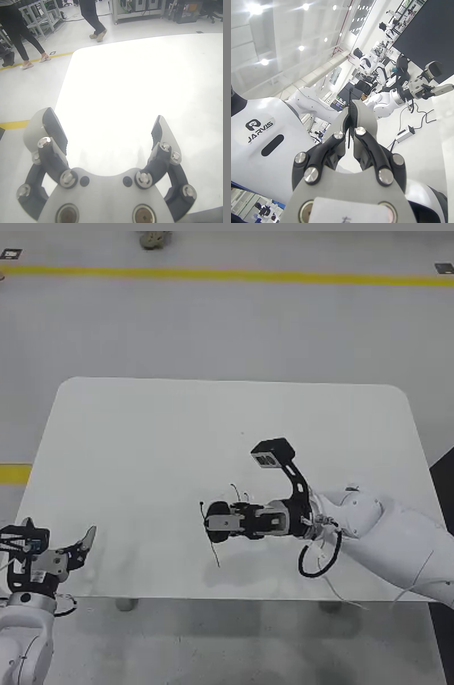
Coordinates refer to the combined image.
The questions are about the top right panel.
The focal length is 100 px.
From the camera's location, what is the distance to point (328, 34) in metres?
4.301

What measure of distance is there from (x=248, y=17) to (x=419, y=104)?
3.889 m

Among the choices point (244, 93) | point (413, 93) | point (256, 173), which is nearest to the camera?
point (256, 173)

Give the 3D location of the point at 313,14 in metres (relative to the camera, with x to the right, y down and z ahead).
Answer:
(-0.994, -3.326, 3.131)

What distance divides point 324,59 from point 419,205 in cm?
581.3

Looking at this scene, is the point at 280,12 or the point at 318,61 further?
the point at 318,61

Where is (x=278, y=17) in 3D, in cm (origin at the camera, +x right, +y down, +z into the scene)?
(-172.4, -251.2, 243.0)

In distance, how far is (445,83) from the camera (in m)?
0.387

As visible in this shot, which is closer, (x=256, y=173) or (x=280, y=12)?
(x=256, y=173)

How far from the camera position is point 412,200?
52.6 cm

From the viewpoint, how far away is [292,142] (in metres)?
0.329

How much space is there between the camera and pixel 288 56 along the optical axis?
3.431 metres

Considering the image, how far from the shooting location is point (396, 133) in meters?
1.525

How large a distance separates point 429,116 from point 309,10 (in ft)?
14.254

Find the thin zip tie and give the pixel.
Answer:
(350, 93)

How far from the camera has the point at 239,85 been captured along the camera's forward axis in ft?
8.766

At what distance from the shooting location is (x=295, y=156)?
1.053 ft

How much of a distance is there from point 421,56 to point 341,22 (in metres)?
4.993
